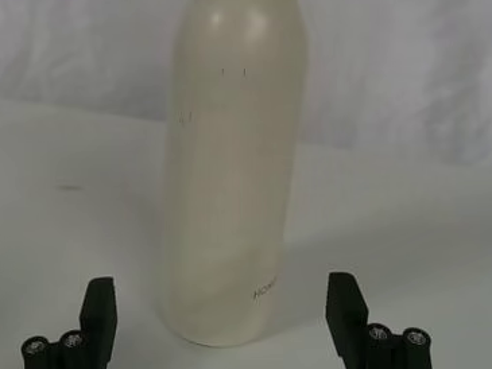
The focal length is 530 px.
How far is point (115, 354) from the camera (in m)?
0.287
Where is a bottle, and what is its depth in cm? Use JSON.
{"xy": [240, 57], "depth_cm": 23.6}
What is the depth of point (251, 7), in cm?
23.4
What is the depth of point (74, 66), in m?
0.652
